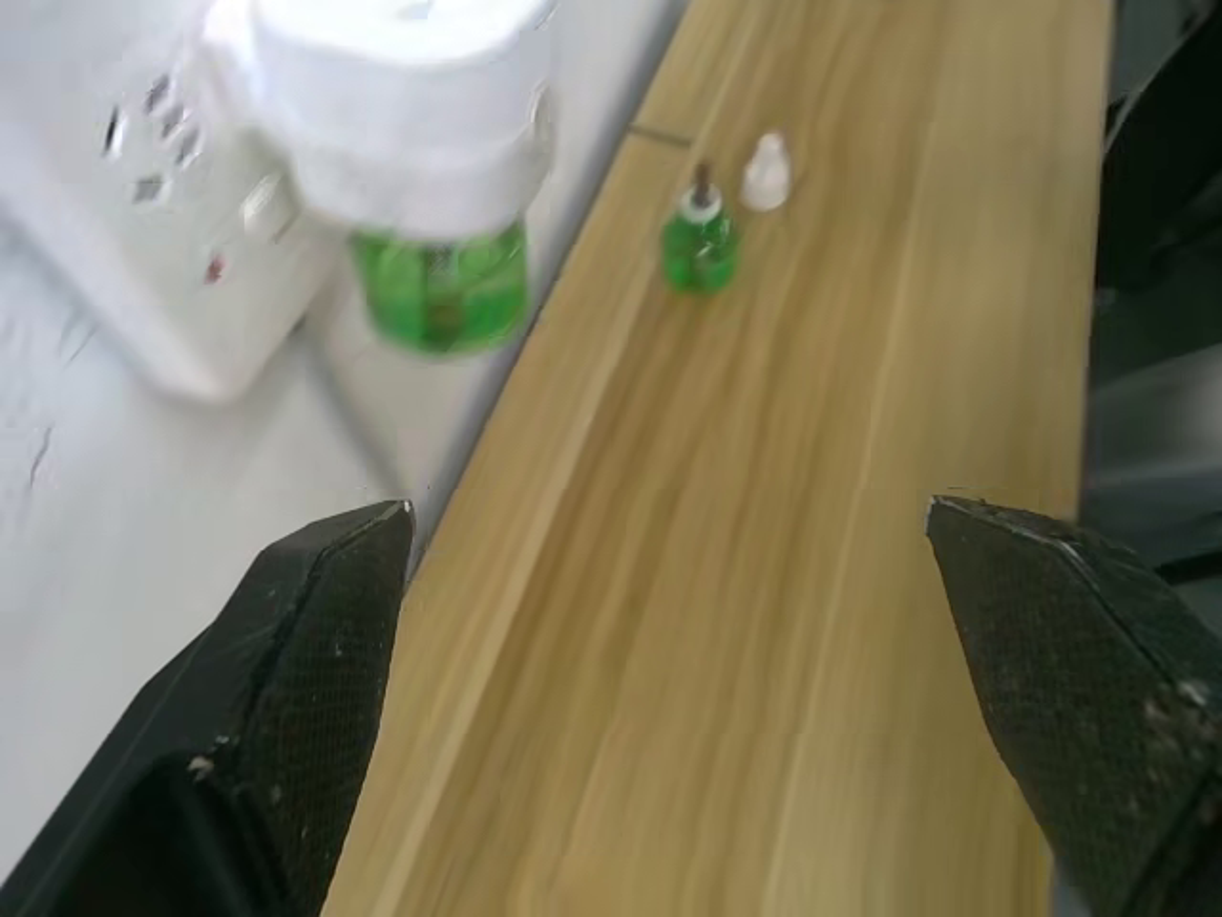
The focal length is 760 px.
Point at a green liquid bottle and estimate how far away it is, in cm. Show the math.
Location: (701, 234)
Opposite edges: (665, 228), (736, 228)
Apparent size = 736 − 665 = 71 px
Real size ≈ 3.6 cm
Distance from the camera = focal length × real size / apparent size = 760 × 3.6 / 71 = 38.5 cm
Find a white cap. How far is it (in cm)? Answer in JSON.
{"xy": [770, 176], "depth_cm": 41.8}
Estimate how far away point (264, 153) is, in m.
0.166
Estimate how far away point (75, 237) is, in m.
0.141
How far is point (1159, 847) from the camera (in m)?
0.061
